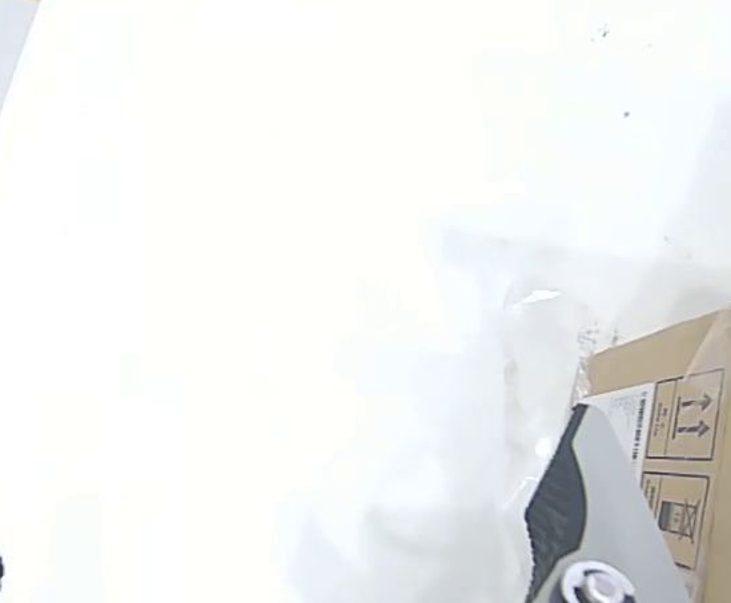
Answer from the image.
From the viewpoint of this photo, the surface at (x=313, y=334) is 393 mm away.
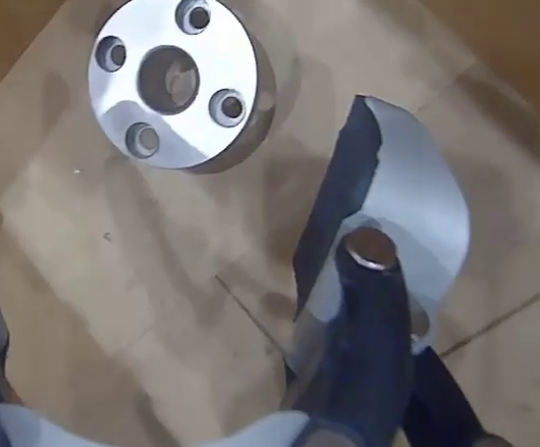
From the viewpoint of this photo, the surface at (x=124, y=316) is 192 mm away.
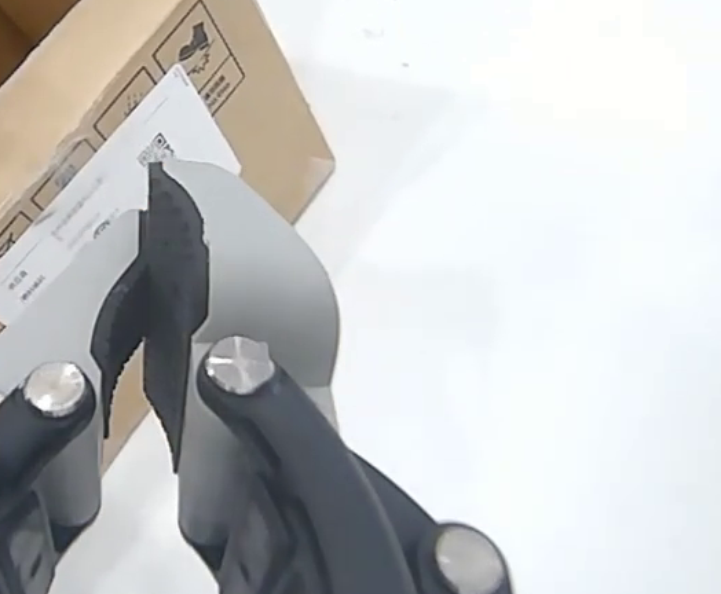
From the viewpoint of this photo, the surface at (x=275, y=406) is 84 mm away.
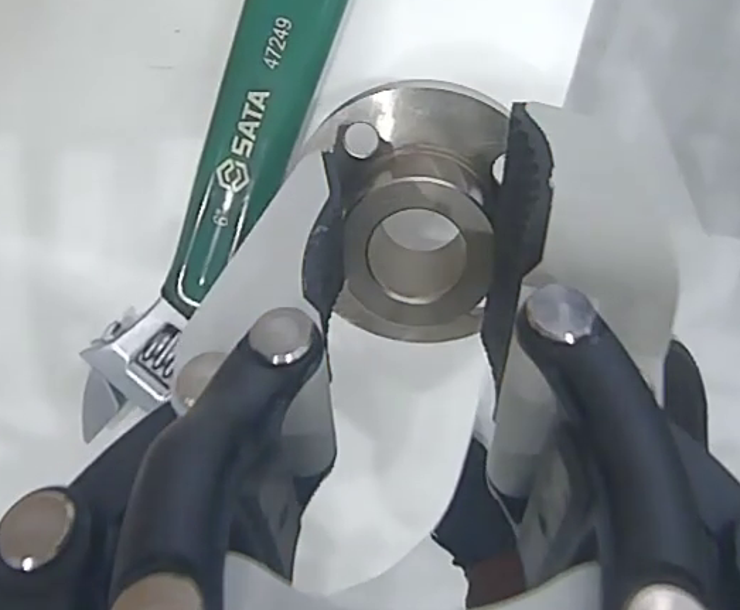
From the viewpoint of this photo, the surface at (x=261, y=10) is 136 mm away.
